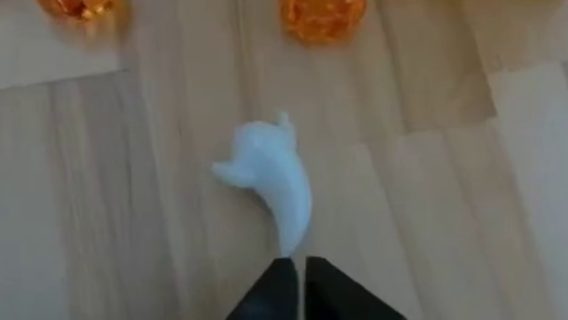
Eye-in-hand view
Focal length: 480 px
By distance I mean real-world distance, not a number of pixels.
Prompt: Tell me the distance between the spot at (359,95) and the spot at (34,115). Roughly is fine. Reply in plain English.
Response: It comes to 83 mm.

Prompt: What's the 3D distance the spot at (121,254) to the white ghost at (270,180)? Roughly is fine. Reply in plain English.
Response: They're about 40 mm apart.

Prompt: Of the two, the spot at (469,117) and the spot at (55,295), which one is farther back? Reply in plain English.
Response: I'd go with the spot at (469,117).

